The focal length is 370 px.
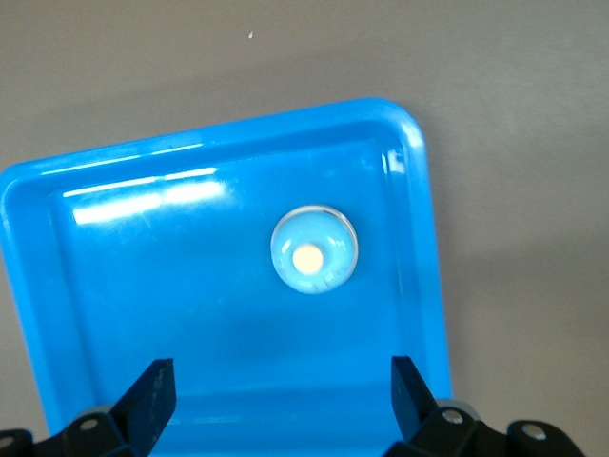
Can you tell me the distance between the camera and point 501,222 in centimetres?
26.2

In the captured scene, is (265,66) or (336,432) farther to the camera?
(336,432)

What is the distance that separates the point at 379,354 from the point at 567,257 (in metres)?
0.153

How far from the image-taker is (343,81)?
0.862 ft

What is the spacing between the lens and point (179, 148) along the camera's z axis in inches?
9.98

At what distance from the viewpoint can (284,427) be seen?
11.94 inches

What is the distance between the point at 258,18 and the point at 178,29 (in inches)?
2.44

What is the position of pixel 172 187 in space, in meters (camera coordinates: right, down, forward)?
(-0.106, -0.034, 0.291)

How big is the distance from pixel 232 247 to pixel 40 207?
167 mm

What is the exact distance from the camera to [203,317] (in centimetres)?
30.5

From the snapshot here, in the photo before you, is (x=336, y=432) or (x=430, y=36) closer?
(x=430, y=36)

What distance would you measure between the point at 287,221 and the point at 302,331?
0.313ft

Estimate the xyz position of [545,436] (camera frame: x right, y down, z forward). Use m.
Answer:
(0.060, 0.052, 0.092)

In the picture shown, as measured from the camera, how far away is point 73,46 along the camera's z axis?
0.943ft

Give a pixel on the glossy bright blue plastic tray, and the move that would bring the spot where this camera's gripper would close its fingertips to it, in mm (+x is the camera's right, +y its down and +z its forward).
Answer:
(56, 315), offset (-203, 13, 147)

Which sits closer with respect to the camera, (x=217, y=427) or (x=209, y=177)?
(x=209, y=177)

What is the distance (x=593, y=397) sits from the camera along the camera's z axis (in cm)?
27.1

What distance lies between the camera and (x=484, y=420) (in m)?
0.286
